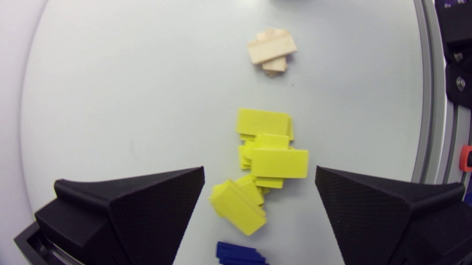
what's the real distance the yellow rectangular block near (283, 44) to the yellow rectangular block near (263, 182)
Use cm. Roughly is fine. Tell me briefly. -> It's about 11 cm.
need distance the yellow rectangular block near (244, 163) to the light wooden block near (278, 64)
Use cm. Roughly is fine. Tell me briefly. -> Roughly 9 cm in a straight line.
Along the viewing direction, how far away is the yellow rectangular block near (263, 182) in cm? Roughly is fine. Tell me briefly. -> Somewhere near 15 cm.
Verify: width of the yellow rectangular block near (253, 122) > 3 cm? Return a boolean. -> False
